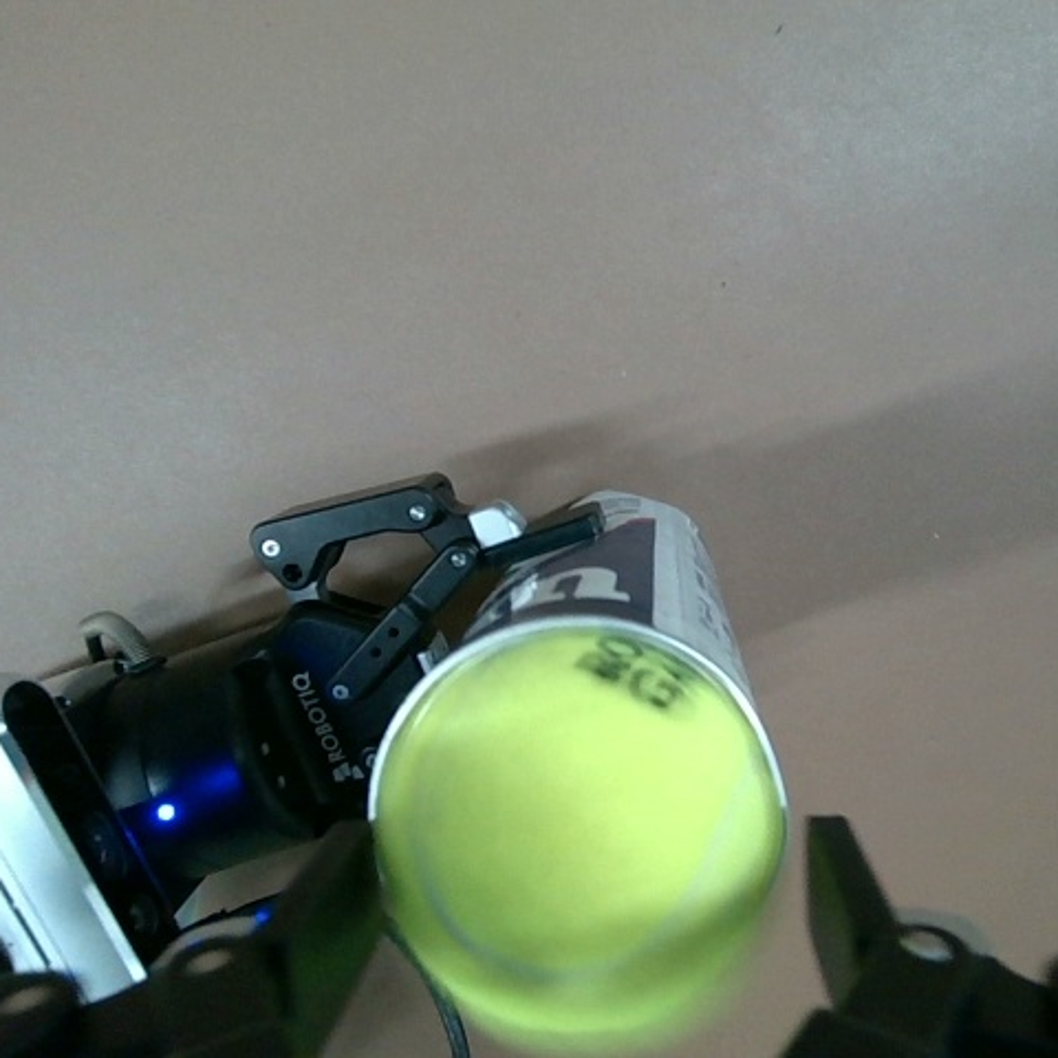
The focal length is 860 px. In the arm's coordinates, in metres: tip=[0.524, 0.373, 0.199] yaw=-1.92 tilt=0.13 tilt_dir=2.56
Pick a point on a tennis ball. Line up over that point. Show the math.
Tennis ball: at (578, 803)
Spot straight below the gripper: (593, 842)
Offset right in the picture ≈ 0.000 m
Offset up in the picture ≈ 0.020 m
Picture right, in the arm's axes = (cos(yaw), sin(yaw)) = (cos(-1.92), sin(-1.92)) = (-0.342, -0.940)
Picture up, in the arm's axes = (-sin(yaw), cos(yaw)) = (0.940, -0.342)
Move = offset right × picture right + offset up × picture up = 0.000 × (-0.342, -0.940) + 0.020 × (0.940, -0.342) = (0.019, -0.007) m
New position = tip + move = (0.524, 0.373) + (0.019, -0.007) = (0.543, 0.366) m
Length of the move = √(0.019² + (-0.007)²) = 0.02025 m
Already lined up (within 0.02 m)? 0.02025 ≥ 0.02, so no
